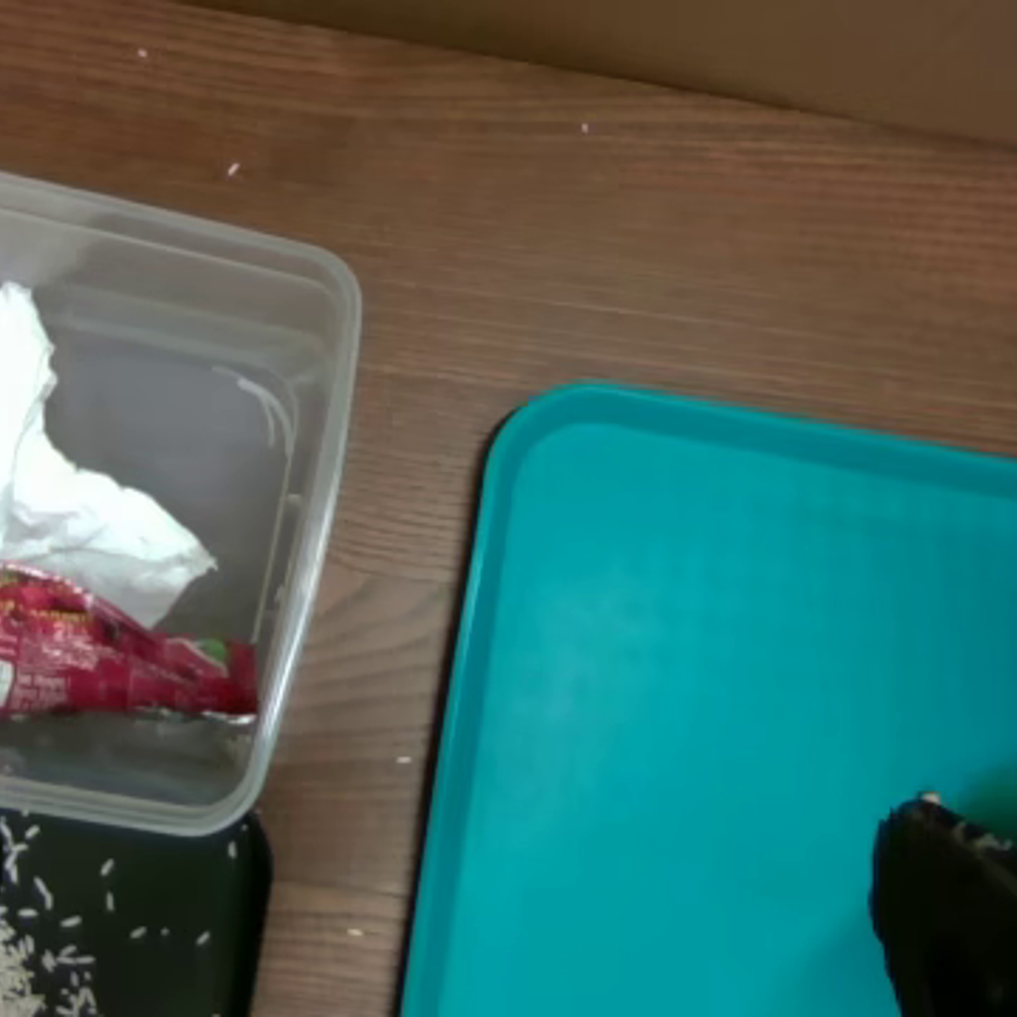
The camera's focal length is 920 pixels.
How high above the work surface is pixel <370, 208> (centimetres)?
0.0 centimeters
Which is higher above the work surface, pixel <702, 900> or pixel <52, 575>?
Pixel <52, 575>
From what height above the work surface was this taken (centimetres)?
37.9 centimeters
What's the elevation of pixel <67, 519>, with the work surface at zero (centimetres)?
3.1 centimeters
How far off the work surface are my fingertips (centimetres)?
28.0 centimeters
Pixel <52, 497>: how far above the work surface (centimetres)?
3.4 centimeters
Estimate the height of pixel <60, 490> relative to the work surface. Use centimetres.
3.4 centimeters
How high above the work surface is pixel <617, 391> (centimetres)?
1.5 centimeters
